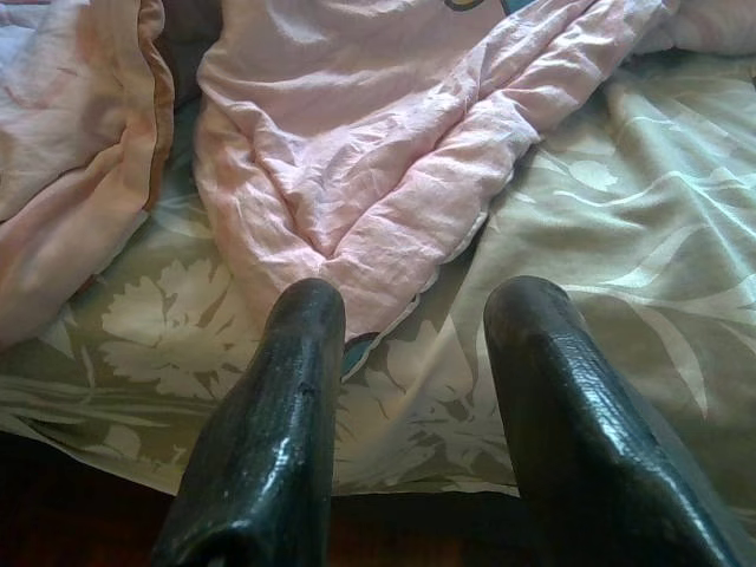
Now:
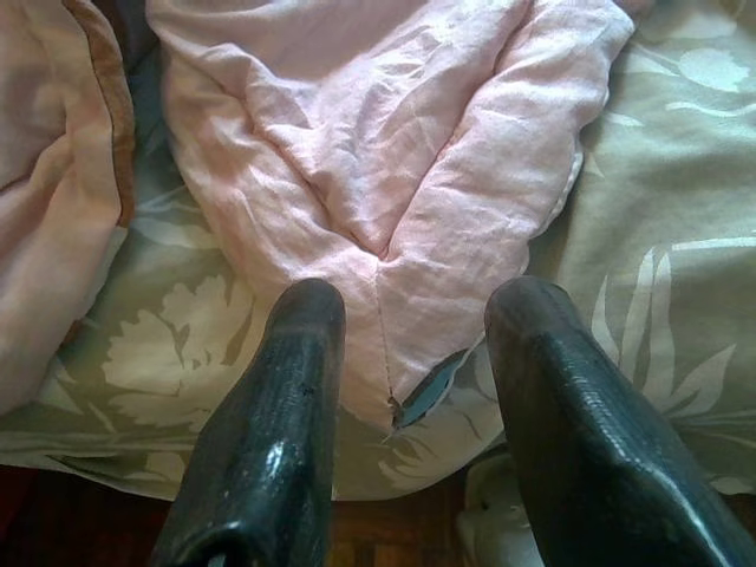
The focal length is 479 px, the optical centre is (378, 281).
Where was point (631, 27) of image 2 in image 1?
[535, 137]
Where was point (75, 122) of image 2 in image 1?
[130, 134]
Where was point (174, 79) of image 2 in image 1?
[206, 118]
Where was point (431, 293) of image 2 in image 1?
[357, 285]
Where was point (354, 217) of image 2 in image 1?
[313, 228]
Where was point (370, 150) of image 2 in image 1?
[334, 186]
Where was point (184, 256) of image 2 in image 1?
[185, 242]
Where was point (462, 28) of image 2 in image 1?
[414, 118]
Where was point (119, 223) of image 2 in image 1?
[144, 208]
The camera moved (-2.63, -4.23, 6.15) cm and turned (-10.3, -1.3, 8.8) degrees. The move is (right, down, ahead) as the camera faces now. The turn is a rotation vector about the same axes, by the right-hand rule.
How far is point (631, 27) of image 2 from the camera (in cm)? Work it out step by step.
Match in image 1: (535, 137)
Lens distortion: small
With the camera's turn undone = (535, 137) rotated by (10.3, 1.3, -8.8) degrees = (527, 9)
Parallax in x = 527 - 631 = -104 px
Pixels from centre = 527 - 378 = 149 px
Depth = (focal length * move right - pixels from centre * move ahead) / parallax = (479 * (-2.63) - 149 * 6.15) / (-104) = (-1259.77 - 916.35) / (-104) = -2176.12 / (-104) = 20.9 cm
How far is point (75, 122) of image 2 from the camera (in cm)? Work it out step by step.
Match in image 1: (130, 134)
Lens distortion: small
With the camera's turn undone = (130, 134) rotated by (10.3, 1.3, -8.8) degrees = (100, 79)
Parallax in y = 79 - 122 = -43 px
Pixels from centre = 79 - 281 = -202 px
Depth = (focal length * move down - pixels from centre * move ahead) / parallax = (479 * (-4.23) - (-202) * 6.15) / (-43) = (-2026.17 - (-1242.3)) / (-43) = -783.87 / (-43) = 18.2 cm
